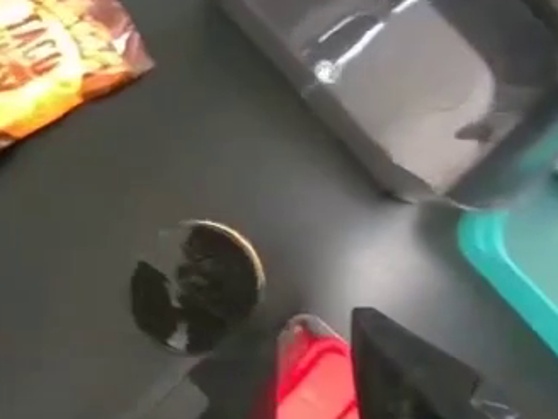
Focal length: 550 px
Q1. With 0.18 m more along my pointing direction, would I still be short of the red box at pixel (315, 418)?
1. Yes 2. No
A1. 2

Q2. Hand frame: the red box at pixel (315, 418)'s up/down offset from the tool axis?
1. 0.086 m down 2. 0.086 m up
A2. 1

